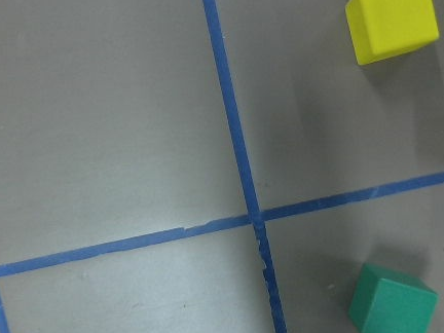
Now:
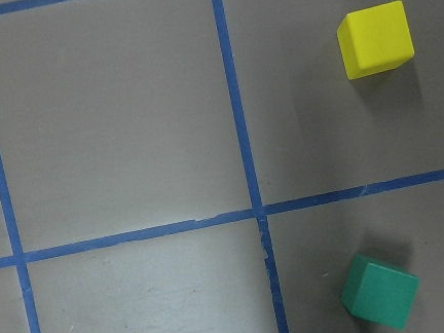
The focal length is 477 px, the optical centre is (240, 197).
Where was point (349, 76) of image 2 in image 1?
[360, 61]
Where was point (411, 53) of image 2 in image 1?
[435, 36]
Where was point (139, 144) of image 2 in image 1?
[117, 143]
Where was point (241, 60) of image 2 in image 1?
[232, 42]
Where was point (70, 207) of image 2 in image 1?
[41, 215]
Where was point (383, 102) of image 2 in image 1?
[399, 90]
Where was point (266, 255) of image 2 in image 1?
[265, 266]
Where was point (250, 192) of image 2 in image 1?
[245, 196]
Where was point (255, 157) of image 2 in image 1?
[250, 156]
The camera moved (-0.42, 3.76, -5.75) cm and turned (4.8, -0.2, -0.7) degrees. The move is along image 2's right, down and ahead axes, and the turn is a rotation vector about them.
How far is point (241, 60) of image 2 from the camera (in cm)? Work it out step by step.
Same point in image 1: (232, 42)
Lens distortion: small
With the camera's turn undone = (232, 42) rotated by (-4.8, 0.2, 0.7) degrees = (235, 85)
Parallax in y = 85 - 60 = 25 px
Pixels from centre = 85 - 197 = -112 px
Depth = (focal length · move down - pixels from centre · move ahead) / parallax = (477 · 3.76 - (-112) · (-5.75)) / 25 = (1793.52 - 644) / 25 = 1149.52 / 25 = 46.0 cm
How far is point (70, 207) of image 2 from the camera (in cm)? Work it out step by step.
Same point in image 1: (41, 215)
Lens distortion: small
With the camera's turn undone = (41, 215) rotated by (-4.8, 0.2, 0.7) degrees = (41, 253)
Parallax in y = 253 - 207 = 46 px
Pixels from centre = 253 - 197 = 56 px
Depth = (focal length · move down - pixels from centre · move ahead) / parallax = (477 · 3.76 - 56 · (-5.75)) / 46 = (1793.52 - (-322)) / 46 = 2115.52 / 46 = 46.0 cm
